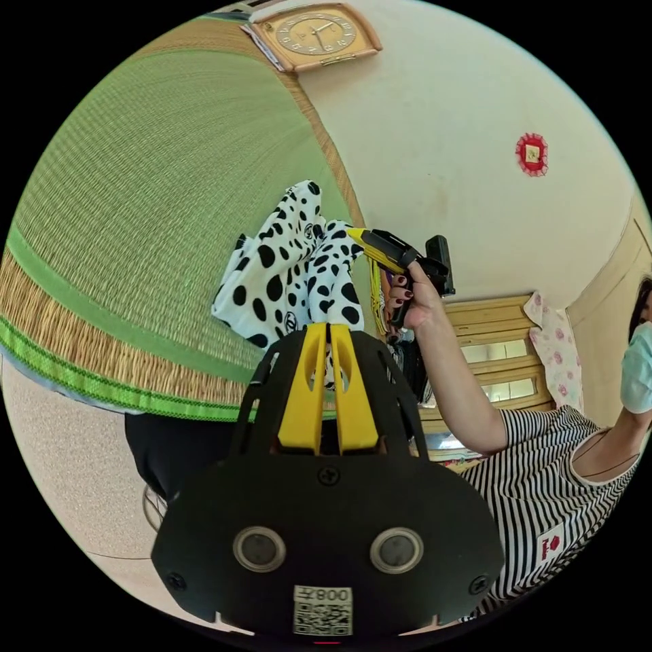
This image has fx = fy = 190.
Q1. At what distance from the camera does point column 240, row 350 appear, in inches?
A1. 6.8 inches.

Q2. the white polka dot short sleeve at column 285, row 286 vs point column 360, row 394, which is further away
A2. The white polka dot short sleeve at column 285, row 286.

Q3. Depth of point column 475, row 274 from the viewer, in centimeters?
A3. 123.8 centimeters.

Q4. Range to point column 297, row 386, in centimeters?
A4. 8.2 centimeters.

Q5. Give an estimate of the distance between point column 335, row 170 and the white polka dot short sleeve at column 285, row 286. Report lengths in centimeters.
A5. 66.6 centimeters.

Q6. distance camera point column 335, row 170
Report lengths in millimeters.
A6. 580 millimeters.

